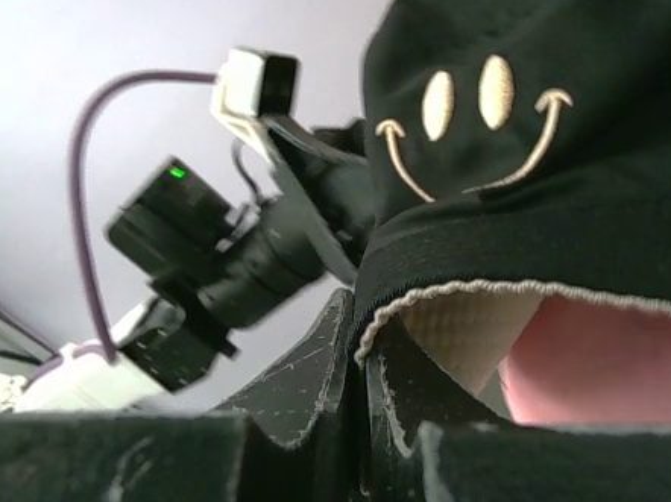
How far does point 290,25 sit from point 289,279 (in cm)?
44.0

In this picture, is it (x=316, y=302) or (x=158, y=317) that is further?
(x=316, y=302)

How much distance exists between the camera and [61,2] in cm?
68.5

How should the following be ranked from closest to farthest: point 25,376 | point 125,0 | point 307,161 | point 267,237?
point 307,161 < point 267,237 < point 125,0 < point 25,376

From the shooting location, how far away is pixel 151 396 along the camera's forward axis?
46.7 centimetres

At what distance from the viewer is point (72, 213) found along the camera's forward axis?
755 mm

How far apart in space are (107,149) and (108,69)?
0.096 metres

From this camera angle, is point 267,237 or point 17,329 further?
point 17,329

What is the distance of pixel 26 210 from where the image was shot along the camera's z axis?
2.482 ft

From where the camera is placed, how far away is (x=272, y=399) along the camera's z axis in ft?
0.268

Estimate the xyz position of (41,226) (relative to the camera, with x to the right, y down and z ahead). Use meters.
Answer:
(-0.366, -0.031, 0.765)

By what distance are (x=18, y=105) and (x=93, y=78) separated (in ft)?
0.306

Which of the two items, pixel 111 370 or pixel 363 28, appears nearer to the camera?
pixel 111 370

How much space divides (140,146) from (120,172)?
4.1 cm

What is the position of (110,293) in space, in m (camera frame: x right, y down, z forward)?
(-0.291, 0.054, 0.795)

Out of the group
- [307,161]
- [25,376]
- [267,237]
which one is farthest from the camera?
[25,376]

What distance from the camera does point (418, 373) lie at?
0.092 metres

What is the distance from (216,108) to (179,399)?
57.8cm

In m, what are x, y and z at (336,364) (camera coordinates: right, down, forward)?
(0.000, 0.018, 0.096)

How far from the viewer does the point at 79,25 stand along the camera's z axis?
0.694m

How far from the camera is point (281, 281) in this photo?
0.380 metres

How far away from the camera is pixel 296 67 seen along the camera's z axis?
37.8 cm

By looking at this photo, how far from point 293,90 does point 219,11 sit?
383mm
